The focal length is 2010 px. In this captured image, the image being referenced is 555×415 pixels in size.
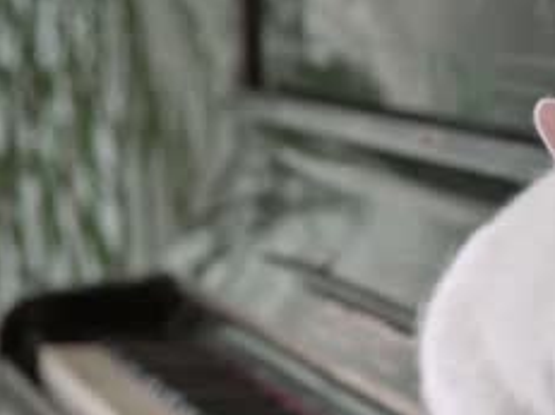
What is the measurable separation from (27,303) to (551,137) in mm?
1360

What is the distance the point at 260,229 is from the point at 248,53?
0.24m

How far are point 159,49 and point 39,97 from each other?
0.31 metres

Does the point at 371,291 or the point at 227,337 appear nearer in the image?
the point at 371,291

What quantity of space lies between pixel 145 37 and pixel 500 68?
1.40 meters

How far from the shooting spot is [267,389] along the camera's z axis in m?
2.05

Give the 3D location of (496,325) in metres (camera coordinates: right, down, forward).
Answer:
(0.14, 0.07, 1.25)

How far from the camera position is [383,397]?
5.73ft

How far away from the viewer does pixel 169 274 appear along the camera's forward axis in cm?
243

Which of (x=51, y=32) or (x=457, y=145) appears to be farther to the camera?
(x=51, y=32)

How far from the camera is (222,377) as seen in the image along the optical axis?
6.97 feet

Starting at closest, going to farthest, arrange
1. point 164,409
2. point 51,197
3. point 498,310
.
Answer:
1. point 498,310
2. point 164,409
3. point 51,197

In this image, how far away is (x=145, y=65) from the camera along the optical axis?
9.52 feet

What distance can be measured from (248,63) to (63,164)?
1.95 feet

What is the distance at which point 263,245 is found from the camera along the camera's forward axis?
7.25 ft

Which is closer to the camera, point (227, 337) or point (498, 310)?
point (498, 310)

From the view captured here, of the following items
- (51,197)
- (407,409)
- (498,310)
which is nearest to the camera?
(498,310)

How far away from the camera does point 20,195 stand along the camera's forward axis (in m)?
2.90

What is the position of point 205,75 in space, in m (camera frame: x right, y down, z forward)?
(-0.11, -0.20, 3.03)

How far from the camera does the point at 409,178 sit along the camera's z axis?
189 centimetres

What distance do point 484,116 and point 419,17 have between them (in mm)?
179

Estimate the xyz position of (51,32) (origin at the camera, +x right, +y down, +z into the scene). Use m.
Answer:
(-0.33, -0.26, 2.96)

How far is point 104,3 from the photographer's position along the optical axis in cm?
290
